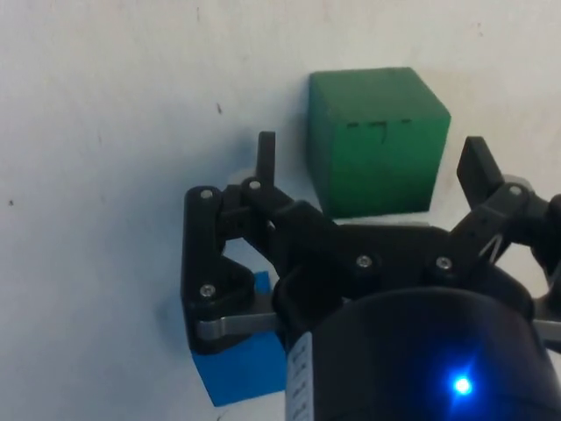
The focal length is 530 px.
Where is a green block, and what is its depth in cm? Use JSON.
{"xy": [379, 124], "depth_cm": 20.3}
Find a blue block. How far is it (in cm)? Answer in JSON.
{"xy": [248, 370], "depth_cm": 28.5}
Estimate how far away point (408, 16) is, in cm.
23.7
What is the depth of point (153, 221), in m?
0.281
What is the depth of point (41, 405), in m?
0.355
